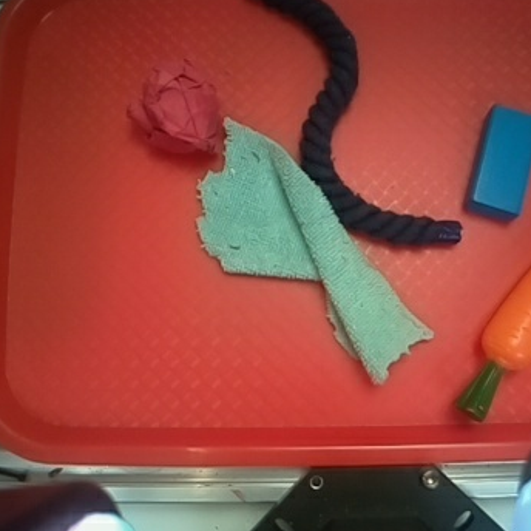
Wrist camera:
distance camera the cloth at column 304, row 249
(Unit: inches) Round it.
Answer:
Depth: 11 inches.
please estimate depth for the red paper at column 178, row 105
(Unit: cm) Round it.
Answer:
Estimated at 26 centimetres.
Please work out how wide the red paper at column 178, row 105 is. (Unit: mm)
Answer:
Around 50 millimetres, I'd say.
